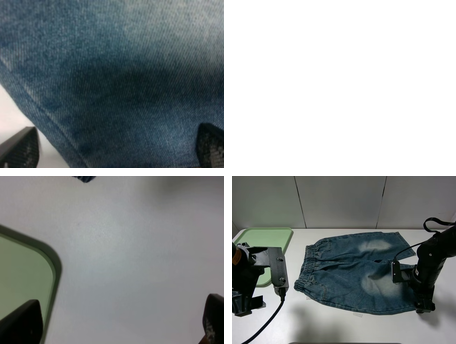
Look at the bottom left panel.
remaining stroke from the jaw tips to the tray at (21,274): 17.0 centimetres
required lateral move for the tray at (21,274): Left
